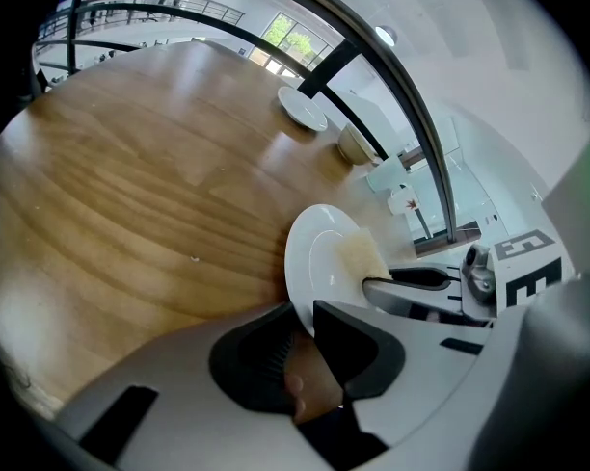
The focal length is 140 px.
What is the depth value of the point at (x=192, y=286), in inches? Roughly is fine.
3 in.
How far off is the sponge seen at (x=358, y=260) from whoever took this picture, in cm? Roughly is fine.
15 cm.
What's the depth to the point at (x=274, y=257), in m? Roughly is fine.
0.12 m.
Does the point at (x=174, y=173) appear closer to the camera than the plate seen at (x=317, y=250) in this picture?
Yes.
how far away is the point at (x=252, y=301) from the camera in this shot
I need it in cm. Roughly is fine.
9 cm.
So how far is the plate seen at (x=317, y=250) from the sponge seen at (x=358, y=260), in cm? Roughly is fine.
5 cm.
